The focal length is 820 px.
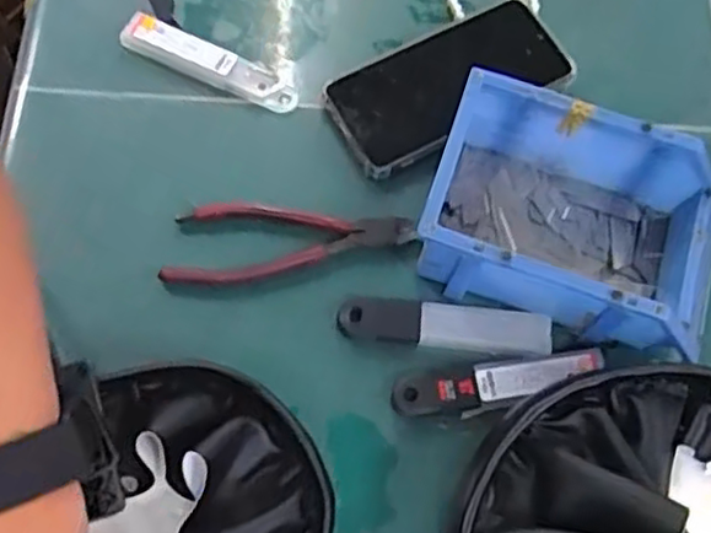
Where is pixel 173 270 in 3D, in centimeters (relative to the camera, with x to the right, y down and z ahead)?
(-11.1, 0.3, 50.0)

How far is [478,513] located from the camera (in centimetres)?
41.3

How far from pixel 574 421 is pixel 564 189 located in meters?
0.172

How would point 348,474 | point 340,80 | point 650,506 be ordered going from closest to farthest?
1. point 650,506
2. point 348,474
3. point 340,80

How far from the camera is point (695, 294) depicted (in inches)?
18.89

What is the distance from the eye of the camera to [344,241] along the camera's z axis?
0.511 m

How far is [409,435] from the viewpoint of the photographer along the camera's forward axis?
0.478 metres

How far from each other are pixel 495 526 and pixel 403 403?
95 mm

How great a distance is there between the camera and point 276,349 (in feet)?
1.618

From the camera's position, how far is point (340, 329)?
49.2cm

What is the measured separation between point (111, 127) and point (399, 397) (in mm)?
264

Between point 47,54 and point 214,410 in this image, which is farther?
point 47,54

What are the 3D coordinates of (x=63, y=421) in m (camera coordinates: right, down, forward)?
(-0.115, 0.061, 0.321)

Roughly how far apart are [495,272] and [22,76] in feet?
1.116

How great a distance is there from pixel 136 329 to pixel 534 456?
9.74 inches

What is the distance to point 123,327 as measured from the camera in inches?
19.85

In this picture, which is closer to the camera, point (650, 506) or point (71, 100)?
point (650, 506)

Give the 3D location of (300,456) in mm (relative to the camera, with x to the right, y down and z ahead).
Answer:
(-28, 96, 413)

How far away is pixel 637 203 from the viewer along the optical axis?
0.537 meters

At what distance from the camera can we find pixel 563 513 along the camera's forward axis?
15.82 inches

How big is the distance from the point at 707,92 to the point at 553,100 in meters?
0.181

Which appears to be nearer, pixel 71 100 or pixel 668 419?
pixel 668 419

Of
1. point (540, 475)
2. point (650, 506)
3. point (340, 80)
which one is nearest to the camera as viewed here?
point (650, 506)
